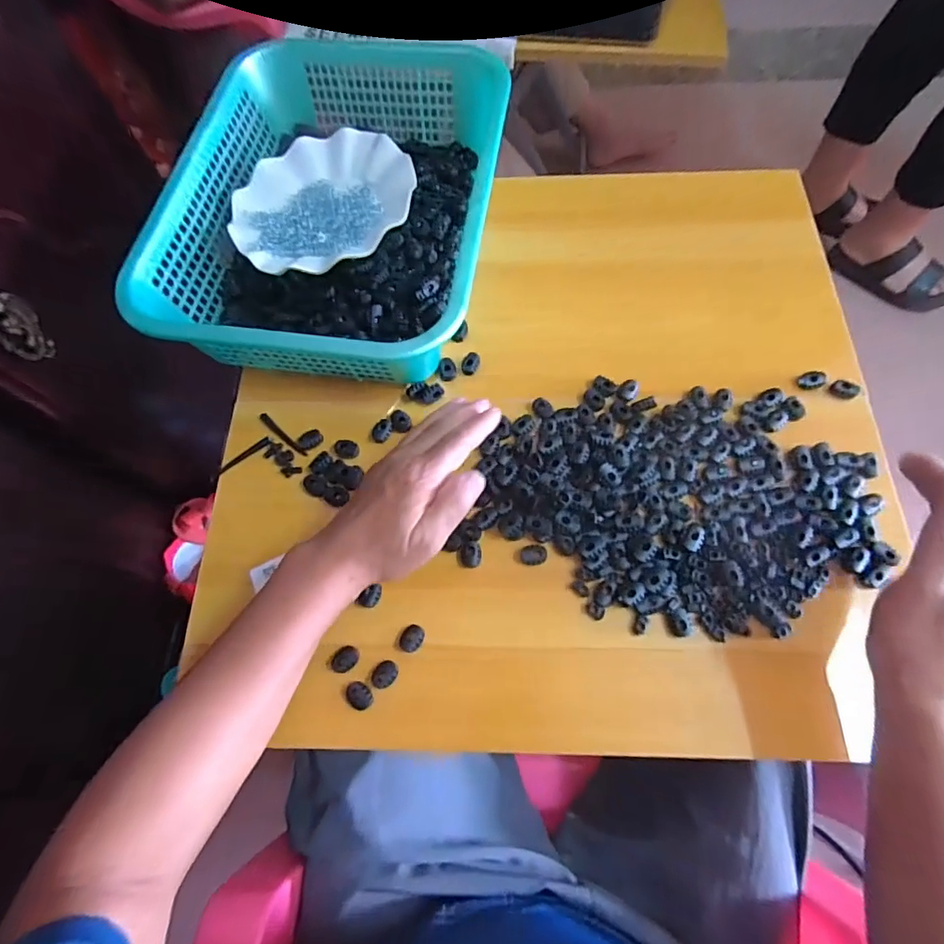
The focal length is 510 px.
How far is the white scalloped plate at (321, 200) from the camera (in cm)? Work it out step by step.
Endpoints: (230, 200), (411, 200)
True size ≈ 18.1 cm
Size in the image = 411 − 230 = 181 px
Depth = focal length × true size / size in the image = 510 × 18.1 / 181 = 51.0 cm
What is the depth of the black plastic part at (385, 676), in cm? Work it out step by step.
Endpoints: (385, 660), (385, 689)
True size ≈ 2.3 cm
Size in the image = 689 − 660 = 29 px
Depth = focal length × true size / size in the image = 510 × 2.3 / 29 = 40.4 cm
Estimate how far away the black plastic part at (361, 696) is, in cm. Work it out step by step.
Endpoints: (359, 681), (359, 711)
True size ≈ 2.4 cm
Size in the image = 711 − 681 = 30 px
Depth = focal length × true size / size in the image = 510 × 2.4 / 30 = 40.8 cm
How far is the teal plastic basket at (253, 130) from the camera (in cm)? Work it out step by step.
Endpoints: (120, 269), (476, 269)
True size ≈ 36.1 cm
Size in the image = 476 − 120 = 356 px
Depth = focal length × true size / size in the image = 510 × 36.1 / 356 = 51.7 cm
